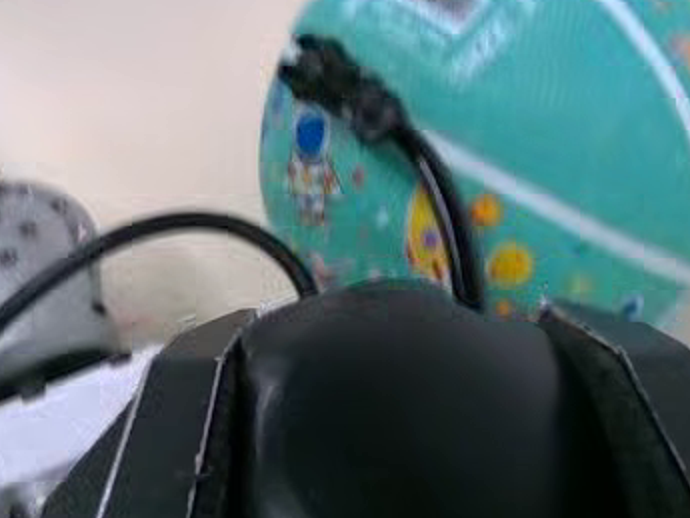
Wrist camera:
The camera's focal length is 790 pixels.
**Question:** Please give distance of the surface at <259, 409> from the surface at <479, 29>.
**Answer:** 196 millimeters

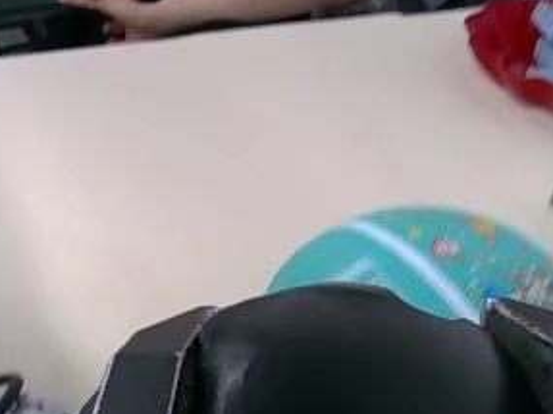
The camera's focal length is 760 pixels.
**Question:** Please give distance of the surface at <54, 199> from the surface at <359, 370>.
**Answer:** 539 millimeters

